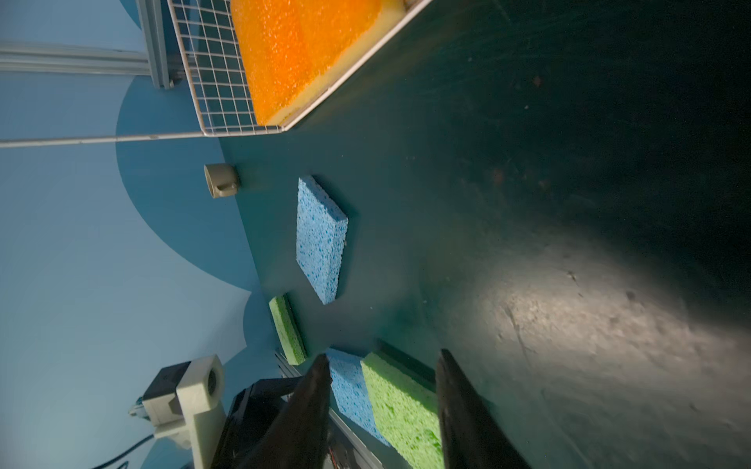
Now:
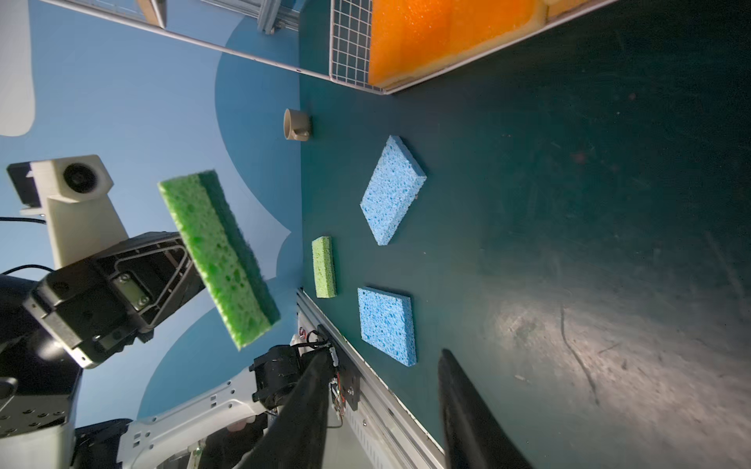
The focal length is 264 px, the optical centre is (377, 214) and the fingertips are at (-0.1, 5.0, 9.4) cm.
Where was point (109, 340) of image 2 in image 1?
out of view
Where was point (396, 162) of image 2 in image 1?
[313, 208]
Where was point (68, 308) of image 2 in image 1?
out of view
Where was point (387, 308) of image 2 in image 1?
[351, 377]
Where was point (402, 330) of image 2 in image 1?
[370, 402]
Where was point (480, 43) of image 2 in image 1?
[341, 53]
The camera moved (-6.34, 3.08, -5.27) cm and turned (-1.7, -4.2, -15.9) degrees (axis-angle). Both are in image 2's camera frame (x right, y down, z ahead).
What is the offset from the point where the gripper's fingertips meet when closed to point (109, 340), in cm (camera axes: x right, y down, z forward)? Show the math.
Same point in image 1: out of view, so can't triangulate
Estimated depth ≈ 18.9 cm
Right of the camera ≈ -19.2 cm
Down from the camera ≈ 8.5 cm
From the fingertips = (right, down, depth) - fingertips = (-19.2, 8.5, 18.9) - (-0.1, 5.0, 9.4) = (-19.1, 3.5, 9.5) cm
If I closed now, would that point be between the fingertips? no
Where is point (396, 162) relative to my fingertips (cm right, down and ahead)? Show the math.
Same point in image 1: (313, 208)
Lens distortion: small
Without the rotation = (313, 208) rotated by (1.7, 4.2, 15.9) degrees = (338, 186)
Shift in x = 338 - 396 = -58 px
Pixels from centre = 338 - 377 = -39 px
Depth = (focal length * move right - pixels from centre * move ahead) / shift = (264 * (-6.34) - (-39) * (-5.27)) / (-58) = (-1673.76 - 205.53) / (-58) = -1879.29 / (-58) = 32.4 cm
Right of the camera ≈ 2.4 cm
Down from the camera ≈ -5.9 cm
From the fingertips = (right, down, depth) - fingertips = (2.4, -5.9, 32.4) - (-0.1, 5.0, 9.4) = (2.5, -10.9, 23.0) cm
If I closed now, would that point be between the fingertips? no
